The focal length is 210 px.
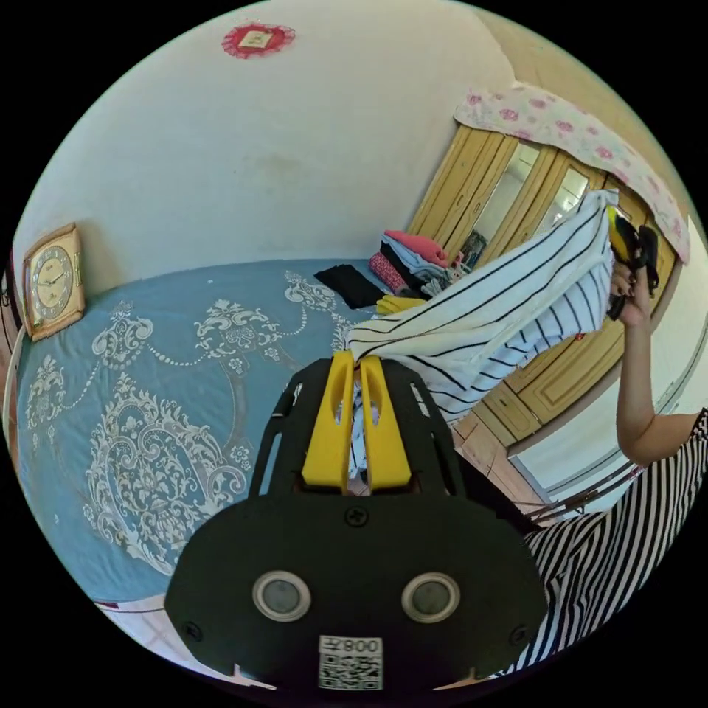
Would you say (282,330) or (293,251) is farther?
(293,251)

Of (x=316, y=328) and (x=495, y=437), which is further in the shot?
(x=495, y=437)

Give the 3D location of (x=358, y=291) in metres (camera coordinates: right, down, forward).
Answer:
(0.010, -0.379, 1.108)

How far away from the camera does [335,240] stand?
1.252m

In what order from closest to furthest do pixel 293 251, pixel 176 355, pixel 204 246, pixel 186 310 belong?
pixel 176 355, pixel 186 310, pixel 204 246, pixel 293 251

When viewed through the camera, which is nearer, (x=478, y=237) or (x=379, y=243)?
(x=478, y=237)

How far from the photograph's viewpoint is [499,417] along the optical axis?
160.0 cm

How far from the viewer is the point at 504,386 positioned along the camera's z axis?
1.490 m

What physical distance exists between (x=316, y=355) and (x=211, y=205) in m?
0.824

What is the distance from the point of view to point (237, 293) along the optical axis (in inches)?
30.00

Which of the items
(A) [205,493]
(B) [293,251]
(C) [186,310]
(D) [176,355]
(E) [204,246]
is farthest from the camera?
(B) [293,251]

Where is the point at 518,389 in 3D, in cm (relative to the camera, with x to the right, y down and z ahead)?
(131.3, 23.1, 138.4)

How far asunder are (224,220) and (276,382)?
811 millimetres

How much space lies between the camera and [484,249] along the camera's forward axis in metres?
1.254

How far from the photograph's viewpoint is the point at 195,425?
39.3cm

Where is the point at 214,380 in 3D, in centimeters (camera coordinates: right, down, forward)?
(-39.3, 5.6, 49.1)

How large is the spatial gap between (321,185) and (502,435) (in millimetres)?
2416

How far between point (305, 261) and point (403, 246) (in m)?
0.625

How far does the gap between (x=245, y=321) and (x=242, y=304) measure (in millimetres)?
106

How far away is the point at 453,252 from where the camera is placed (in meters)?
1.393

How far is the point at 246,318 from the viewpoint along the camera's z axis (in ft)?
2.265

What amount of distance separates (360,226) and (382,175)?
15.51 inches

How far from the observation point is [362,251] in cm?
149.1
